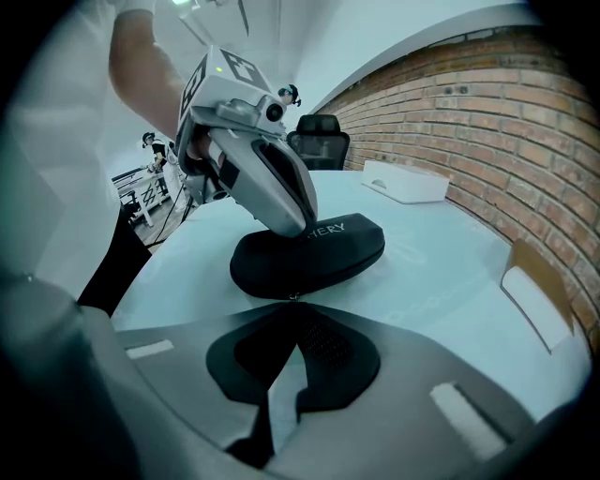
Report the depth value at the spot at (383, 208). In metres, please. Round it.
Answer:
0.31 m
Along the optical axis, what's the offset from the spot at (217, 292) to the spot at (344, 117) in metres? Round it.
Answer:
1.02 m
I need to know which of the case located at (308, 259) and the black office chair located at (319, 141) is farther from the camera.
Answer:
the black office chair
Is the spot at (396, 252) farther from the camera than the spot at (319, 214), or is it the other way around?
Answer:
the spot at (319, 214)
